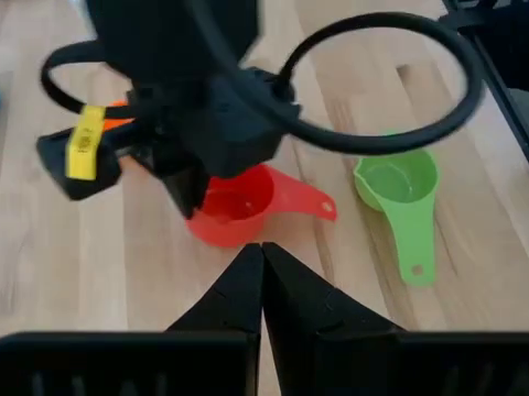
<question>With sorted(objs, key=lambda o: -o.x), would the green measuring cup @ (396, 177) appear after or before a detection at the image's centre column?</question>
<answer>Before</answer>
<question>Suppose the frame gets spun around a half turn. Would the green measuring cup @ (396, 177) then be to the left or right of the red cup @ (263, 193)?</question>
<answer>Left</answer>
